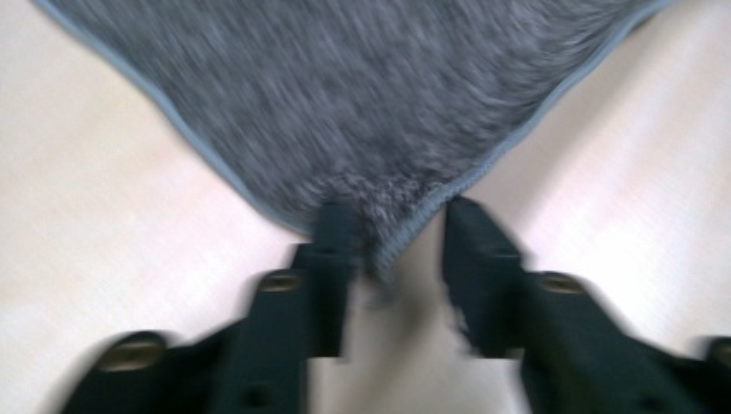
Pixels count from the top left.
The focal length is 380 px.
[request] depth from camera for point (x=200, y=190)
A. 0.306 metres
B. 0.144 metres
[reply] B.
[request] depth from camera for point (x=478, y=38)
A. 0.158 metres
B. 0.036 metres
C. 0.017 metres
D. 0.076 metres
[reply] A.
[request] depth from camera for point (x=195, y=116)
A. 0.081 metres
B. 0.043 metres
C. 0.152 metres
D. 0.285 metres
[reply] C.
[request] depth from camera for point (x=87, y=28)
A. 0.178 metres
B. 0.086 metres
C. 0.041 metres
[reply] A.
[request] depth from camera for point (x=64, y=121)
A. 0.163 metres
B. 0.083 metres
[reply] A.
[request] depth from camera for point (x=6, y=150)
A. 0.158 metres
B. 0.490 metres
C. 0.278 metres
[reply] A.
